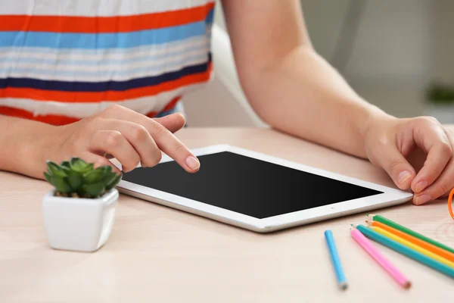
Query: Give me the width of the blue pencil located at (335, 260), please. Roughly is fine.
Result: 8 mm, roughly.
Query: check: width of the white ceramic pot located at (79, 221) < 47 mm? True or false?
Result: False
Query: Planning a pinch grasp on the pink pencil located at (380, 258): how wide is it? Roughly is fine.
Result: About 7 mm, judging by the image.
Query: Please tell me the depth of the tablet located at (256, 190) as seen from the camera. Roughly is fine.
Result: Looks like 928 mm.
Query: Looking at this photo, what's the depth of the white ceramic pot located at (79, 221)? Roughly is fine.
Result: Maybe 767 mm.
